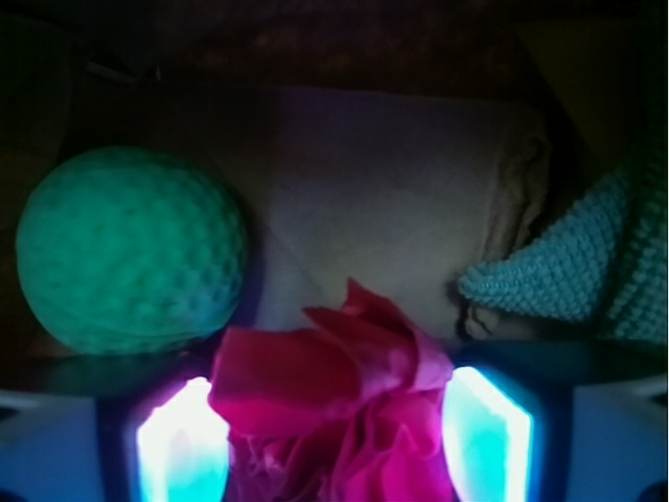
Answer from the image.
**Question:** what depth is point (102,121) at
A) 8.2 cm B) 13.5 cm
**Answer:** A) 8.2 cm

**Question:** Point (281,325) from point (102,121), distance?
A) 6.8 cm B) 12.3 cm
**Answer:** A) 6.8 cm

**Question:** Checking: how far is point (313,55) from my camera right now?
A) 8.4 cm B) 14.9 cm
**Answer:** A) 8.4 cm

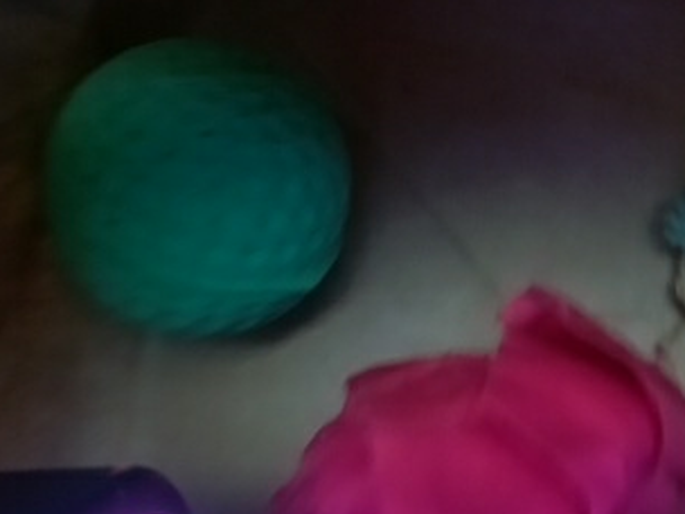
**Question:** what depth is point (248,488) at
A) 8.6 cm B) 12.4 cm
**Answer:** B) 12.4 cm

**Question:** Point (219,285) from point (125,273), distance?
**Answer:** 1.3 cm

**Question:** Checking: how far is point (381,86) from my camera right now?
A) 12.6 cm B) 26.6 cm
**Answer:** A) 12.6 cm

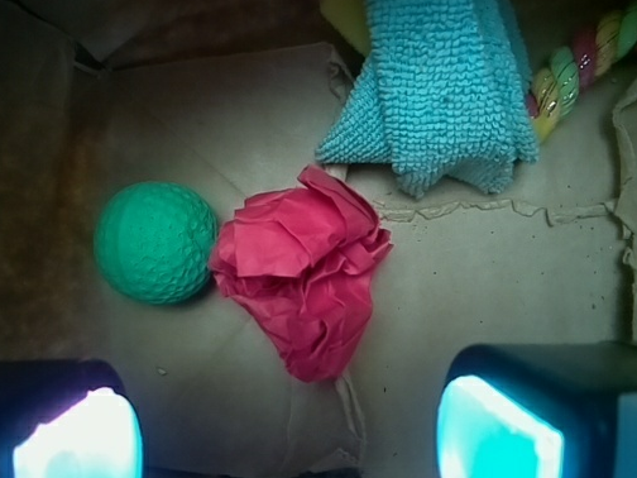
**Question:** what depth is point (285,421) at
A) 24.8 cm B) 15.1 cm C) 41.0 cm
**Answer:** B) 15.1 cm

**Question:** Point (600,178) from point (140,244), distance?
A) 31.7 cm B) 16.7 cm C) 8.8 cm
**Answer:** B) 16.7 cm

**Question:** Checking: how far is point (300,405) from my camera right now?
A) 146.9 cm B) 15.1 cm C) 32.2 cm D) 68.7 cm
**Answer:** B) 15.1 cm

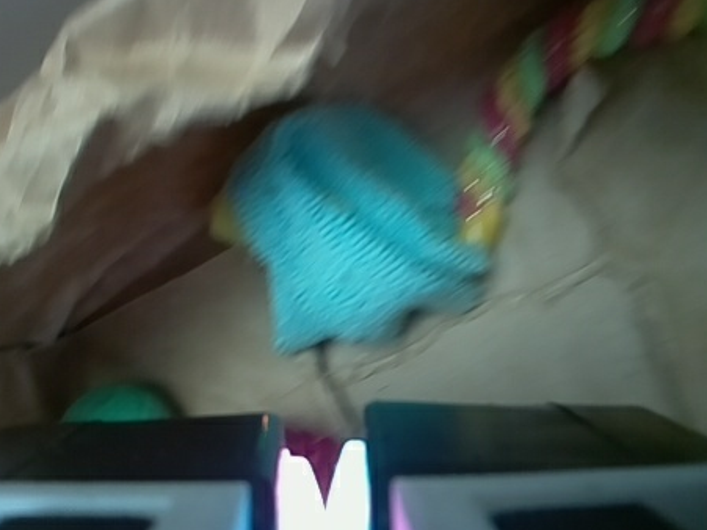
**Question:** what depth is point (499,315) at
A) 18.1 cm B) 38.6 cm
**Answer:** A) 18.1 cm

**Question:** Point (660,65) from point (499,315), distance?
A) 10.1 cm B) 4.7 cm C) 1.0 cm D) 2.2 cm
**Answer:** A) 10.1 cm

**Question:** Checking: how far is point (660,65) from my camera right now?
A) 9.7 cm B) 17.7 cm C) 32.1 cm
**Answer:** B) 17.7 cm

